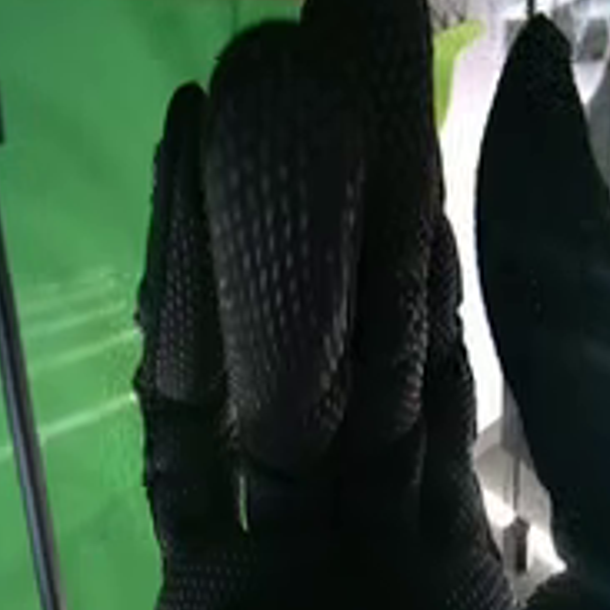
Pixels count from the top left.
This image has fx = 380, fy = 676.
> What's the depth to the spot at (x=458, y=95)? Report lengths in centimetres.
256.6 cm
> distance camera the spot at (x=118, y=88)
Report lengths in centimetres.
106.6 cm
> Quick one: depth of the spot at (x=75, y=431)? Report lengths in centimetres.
107.7 cm
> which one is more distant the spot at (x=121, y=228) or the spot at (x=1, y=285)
the spot at (x=121, y=228)
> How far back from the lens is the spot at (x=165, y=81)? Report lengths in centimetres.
112.2 cm
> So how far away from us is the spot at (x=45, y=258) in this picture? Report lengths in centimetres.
102.2 cm
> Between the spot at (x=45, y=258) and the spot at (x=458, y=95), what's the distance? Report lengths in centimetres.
244.6 cm
